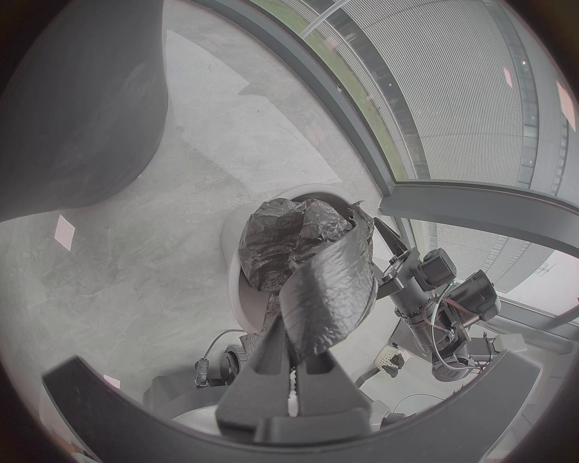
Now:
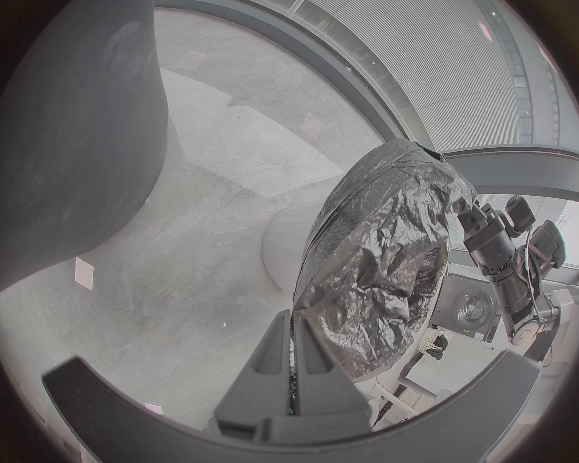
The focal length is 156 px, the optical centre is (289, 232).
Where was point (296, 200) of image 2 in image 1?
[259, 198]
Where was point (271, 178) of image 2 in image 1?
[241, 176]
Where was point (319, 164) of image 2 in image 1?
[287, 171]
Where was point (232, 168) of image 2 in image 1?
[211, 162]
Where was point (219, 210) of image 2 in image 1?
[193, 194]
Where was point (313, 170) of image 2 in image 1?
[280, 175]
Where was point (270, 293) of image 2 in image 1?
[223, 271]
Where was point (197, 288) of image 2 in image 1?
[164, 254]
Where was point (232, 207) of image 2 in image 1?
[203, 194]
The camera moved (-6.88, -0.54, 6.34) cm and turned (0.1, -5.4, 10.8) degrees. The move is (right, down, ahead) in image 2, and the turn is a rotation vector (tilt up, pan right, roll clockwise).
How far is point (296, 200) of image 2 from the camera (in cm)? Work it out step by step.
In image 1: (259, 198)
Lens distortion: small
With the camera's turn undone = (259, 198) rotated by (-0.1, 5.4, -10.8) degrees = (268, 204)
Shift in x = 268 - 296 = -28 px
Pixels from centre = 268 - 289 = -21 px
Depth = (focal length * move right - pixels from centre * move ahead) / shift = (156 * (-6.88) - (-21) * 6.34) / (-28) = (-1073.28 - (-133.14)) / (-28) = -940.14 / (-28) = 33.6 cm
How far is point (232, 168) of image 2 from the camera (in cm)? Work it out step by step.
In image 1: (211, 162)
Lens distortion: too large to triangulate
Depth ≈ 26.0 cm
